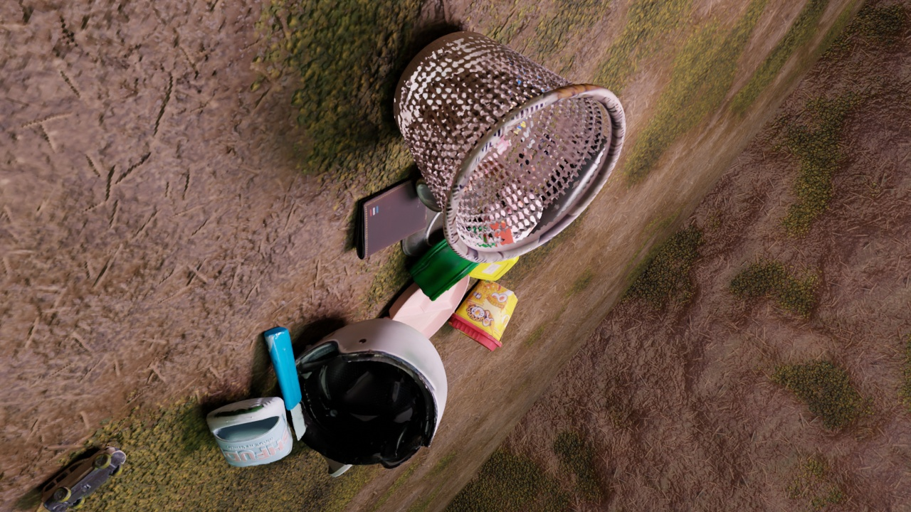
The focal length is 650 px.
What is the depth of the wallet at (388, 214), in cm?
88.9
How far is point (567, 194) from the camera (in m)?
1.25
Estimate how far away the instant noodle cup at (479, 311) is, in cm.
136.8
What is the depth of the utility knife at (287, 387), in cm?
92.7
